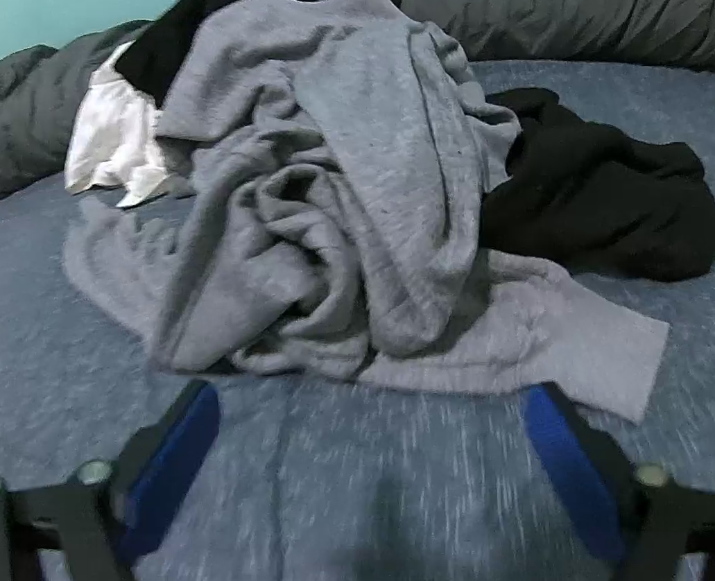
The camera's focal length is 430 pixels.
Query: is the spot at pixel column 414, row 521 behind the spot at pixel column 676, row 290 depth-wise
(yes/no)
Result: No
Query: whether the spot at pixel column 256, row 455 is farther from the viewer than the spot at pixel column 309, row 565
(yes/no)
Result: Yes
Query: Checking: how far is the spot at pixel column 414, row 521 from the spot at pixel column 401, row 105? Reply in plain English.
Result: Roughly 24.0 cm.
